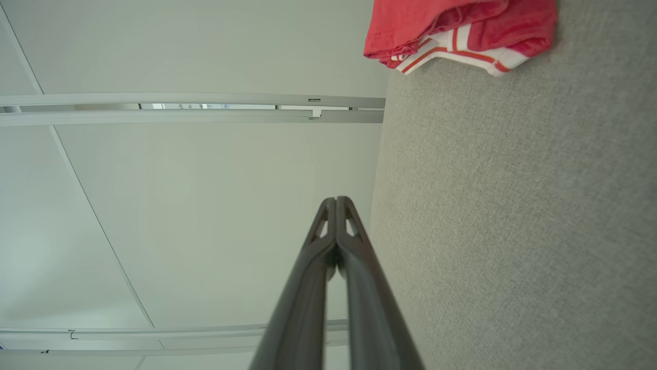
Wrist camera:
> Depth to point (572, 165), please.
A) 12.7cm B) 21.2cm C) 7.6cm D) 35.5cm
A)
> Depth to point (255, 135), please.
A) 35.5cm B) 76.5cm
B)
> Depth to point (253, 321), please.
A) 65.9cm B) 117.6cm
B)
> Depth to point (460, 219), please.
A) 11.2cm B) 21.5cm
B)
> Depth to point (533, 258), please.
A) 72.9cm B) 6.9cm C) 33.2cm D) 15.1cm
D)
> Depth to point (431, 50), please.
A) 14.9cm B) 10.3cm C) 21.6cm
C)
